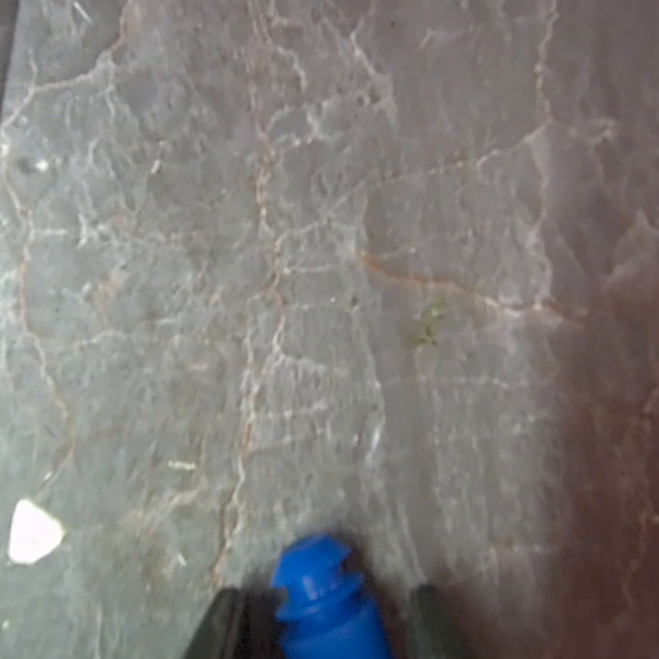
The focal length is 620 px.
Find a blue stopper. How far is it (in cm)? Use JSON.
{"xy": [330, 641], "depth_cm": 8.9}
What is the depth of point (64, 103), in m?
0.105
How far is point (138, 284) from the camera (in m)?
0.103
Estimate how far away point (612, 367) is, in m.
0.111
